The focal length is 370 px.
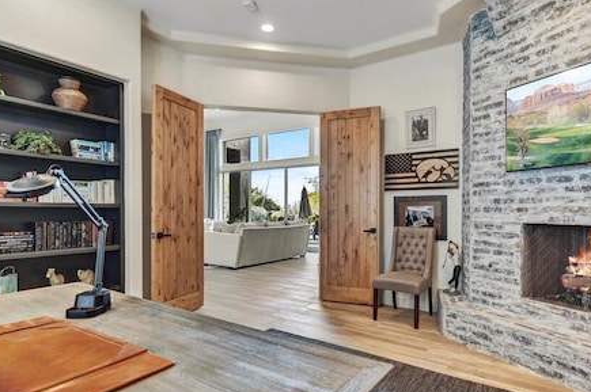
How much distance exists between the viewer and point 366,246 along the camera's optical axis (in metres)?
4.40

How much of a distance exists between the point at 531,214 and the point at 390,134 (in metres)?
2.08

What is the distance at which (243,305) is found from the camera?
4.38m

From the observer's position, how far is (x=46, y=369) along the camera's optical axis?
96cm

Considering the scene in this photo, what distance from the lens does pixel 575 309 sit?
98.3 inches

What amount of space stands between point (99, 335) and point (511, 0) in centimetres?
348

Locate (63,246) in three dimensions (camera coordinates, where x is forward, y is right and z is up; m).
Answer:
(3.14, -1.91, -0.42)

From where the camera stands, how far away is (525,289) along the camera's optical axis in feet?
9.38

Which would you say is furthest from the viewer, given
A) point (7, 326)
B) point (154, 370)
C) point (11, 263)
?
point (11, 263)

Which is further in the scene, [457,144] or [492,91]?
[457,144]

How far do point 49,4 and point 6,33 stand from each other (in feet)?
1.39

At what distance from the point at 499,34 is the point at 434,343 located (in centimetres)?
272

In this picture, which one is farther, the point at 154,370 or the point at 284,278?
the point at 284,278

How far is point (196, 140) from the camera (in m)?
4.15

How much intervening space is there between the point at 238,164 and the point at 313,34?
6.21 meters

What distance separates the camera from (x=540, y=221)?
8.96ft

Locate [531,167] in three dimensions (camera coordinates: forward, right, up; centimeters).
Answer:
(278, 184, 22)

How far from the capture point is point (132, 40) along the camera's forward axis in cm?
351

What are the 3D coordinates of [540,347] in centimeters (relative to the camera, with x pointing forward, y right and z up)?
(253, 174, -108)

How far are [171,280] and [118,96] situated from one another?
1.82 m

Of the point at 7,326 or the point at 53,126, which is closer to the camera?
the point at 7,326

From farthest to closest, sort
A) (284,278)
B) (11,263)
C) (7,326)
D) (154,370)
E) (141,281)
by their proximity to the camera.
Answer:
(284,278)
(141,281)
(11,263)
(7,326)
(154,370)

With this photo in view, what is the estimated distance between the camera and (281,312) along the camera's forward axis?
4151 mm
